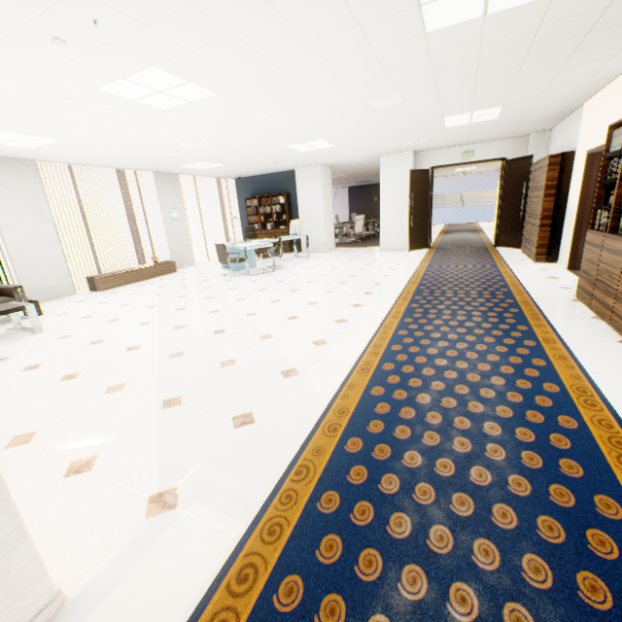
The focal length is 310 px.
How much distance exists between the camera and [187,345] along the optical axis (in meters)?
3.89

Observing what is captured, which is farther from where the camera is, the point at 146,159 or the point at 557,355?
the point at 146,159

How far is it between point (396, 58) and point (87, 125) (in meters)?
4.61

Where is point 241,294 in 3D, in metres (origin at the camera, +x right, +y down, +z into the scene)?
(-1.39, -0.32, 6.22)

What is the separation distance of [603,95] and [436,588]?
7317 mm

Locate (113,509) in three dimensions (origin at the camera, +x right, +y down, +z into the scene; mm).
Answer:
(-1083, 1088, 1703)

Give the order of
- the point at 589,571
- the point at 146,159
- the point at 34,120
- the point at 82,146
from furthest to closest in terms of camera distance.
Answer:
the point at 146,159 > the point at 82,146 > the point at 34,120 > the point at 589,571

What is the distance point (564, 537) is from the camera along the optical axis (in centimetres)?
138

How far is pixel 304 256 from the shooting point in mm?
11086

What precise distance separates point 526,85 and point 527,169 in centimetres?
456

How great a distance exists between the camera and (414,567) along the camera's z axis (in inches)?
51.6

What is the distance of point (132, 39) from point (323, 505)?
387cm

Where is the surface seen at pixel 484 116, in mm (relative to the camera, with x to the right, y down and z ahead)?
(3421, -3843, 6133)

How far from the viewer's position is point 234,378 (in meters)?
2.99

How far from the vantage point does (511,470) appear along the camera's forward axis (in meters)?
1.73

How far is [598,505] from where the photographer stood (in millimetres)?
1502

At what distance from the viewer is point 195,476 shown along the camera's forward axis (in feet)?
6.16

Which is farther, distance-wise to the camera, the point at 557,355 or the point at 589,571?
the point at 557,355

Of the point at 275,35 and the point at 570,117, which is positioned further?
the point at 570,117

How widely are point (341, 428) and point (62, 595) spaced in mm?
1572

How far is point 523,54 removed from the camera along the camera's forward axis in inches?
141

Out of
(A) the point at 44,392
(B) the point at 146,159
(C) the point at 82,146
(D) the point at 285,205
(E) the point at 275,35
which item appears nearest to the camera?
(E) the point at 275,35

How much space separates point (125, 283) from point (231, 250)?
290cm
